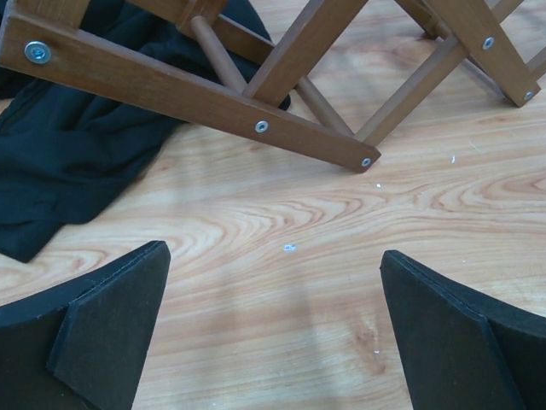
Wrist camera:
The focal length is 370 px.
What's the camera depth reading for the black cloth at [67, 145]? 25.9cm
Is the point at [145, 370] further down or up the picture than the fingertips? down
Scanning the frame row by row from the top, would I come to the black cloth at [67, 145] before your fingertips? yes
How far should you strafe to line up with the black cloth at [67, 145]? 15.0cm left
